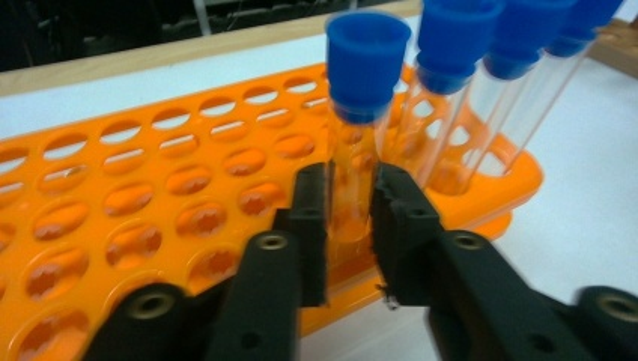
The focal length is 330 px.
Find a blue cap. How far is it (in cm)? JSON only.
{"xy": [459, 20], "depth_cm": 6.4}
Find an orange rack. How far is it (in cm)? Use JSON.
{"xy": [142, 188], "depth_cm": 12.6}
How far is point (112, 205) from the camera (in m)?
0.120
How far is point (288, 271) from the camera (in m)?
0.061
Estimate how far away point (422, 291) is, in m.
0.079
